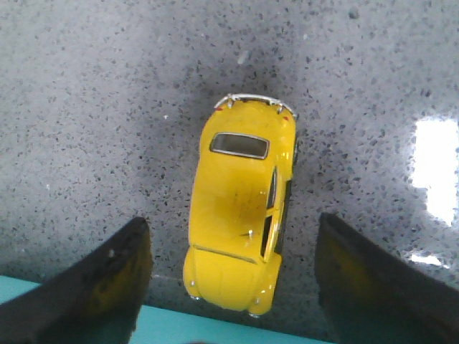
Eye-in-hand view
Query: fingers to the yellow beetle at pixel (244, 172) how far
Reply in plain English.
Result: About 3.7 cm.
